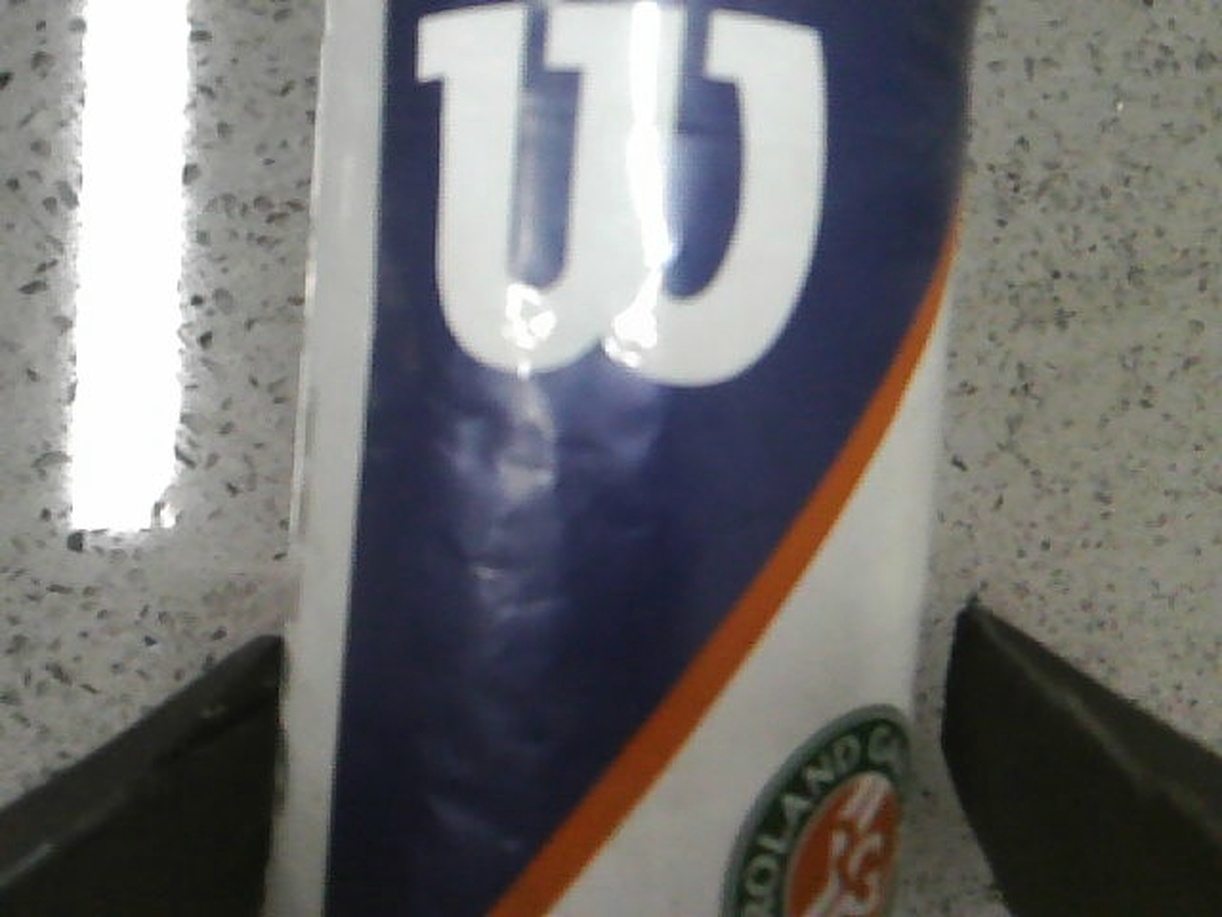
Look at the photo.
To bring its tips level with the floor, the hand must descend 36 millimetres.
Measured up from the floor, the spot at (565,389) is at 77 millimetres.
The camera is 146 millimetres above the floor.
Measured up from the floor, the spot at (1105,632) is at 0 millimetres.
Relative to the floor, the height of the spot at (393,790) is 72 millimetres.
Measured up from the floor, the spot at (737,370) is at 78 millimetres.
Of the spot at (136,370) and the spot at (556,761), the spot at (136,370) is lower.
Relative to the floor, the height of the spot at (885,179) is 77 millimetres.
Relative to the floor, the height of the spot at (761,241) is 78 millimetres.
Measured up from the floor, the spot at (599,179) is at 77 millimetres.
